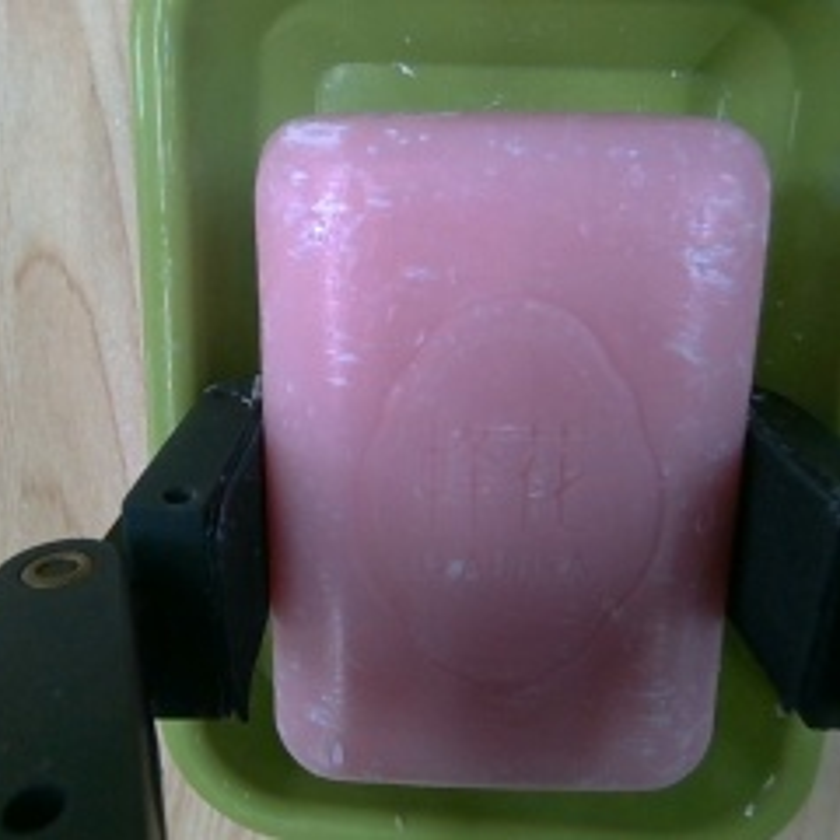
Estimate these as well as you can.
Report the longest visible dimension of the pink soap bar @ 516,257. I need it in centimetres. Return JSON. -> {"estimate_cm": 6.8}
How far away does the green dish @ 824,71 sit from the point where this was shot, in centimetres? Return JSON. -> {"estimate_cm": 9.4}
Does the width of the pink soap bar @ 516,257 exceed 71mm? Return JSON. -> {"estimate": false}
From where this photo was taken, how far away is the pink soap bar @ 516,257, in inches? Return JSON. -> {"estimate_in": 2.7}
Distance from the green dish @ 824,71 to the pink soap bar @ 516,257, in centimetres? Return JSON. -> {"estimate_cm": 5.7}
